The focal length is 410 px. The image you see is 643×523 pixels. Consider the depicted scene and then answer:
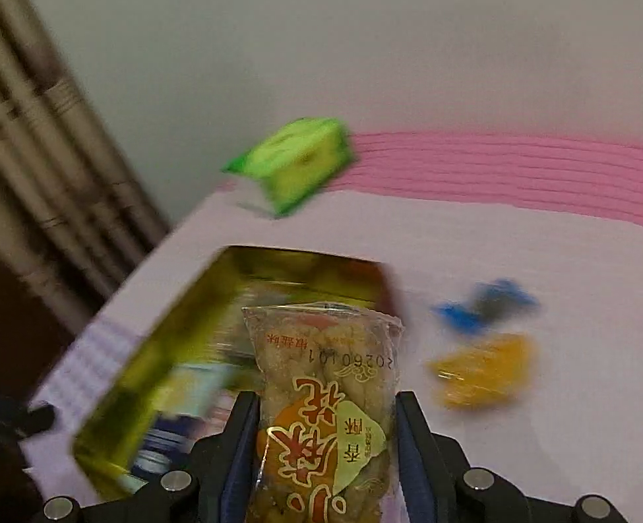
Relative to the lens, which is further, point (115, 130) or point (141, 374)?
point (115, 130)

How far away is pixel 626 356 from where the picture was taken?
0.663 feet

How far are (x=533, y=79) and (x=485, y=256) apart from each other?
0.23 m

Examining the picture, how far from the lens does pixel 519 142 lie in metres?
0.42

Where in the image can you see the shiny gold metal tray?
(160,353)

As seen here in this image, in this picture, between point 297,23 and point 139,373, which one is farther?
point 297,23

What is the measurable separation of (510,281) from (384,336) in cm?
19.8

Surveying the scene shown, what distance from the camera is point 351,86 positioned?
0.52 meters

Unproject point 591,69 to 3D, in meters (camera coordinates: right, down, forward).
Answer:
(0.281, -0.211, 0.327)

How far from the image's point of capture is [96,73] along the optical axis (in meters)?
0.78

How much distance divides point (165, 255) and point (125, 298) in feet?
0.26

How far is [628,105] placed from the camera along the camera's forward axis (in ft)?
1.06

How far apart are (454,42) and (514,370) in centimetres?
37.0

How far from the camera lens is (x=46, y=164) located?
82.7 cm

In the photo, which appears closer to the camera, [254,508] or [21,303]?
[254,508]

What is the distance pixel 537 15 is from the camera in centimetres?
32.3

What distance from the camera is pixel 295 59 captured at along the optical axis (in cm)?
52.9

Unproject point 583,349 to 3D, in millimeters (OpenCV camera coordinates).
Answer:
(170, 53, 220)
